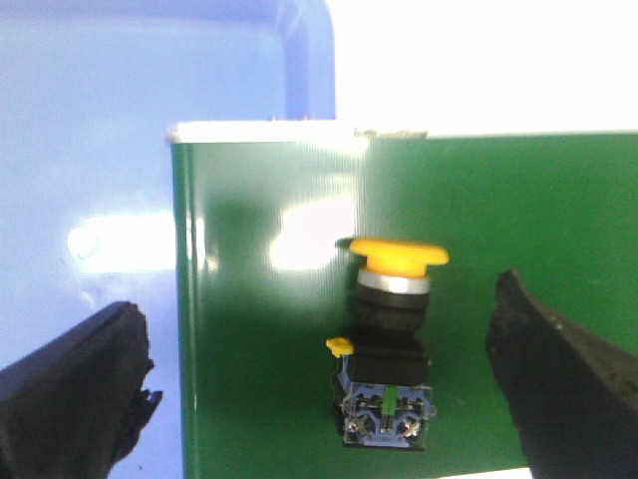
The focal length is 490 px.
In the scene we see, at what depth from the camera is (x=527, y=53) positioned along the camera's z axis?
296 mm

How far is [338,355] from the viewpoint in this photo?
199 millimetres

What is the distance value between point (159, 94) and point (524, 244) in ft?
0.66

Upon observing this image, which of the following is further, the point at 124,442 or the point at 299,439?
the point at 299,439

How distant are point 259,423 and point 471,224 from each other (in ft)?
0.41

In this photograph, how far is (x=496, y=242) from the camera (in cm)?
22.4

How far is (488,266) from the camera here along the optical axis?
223 millimetres

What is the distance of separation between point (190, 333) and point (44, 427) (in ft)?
0.46

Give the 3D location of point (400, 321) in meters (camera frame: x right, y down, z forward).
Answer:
(0.031, 0.040, 0.189)

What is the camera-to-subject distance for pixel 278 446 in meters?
0.21

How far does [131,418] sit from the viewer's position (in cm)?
9.3

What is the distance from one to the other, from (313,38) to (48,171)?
0.16 meters

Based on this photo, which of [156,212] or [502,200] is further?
[156,212]

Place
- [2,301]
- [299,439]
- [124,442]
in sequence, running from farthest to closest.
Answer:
[2,301], [299,439], [124,442]

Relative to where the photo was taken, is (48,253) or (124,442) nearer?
(124,442)

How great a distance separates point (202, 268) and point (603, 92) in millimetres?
258

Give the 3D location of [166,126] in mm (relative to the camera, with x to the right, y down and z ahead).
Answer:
(-83, -50, 268)

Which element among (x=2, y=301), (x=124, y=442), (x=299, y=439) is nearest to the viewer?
(x=124, y=442)

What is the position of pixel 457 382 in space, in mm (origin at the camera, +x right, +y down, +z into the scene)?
(61, 74, 219)

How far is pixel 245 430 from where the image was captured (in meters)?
0.21

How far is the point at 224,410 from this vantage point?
20.5cm

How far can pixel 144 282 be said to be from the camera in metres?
0.27

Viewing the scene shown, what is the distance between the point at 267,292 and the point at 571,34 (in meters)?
0.24
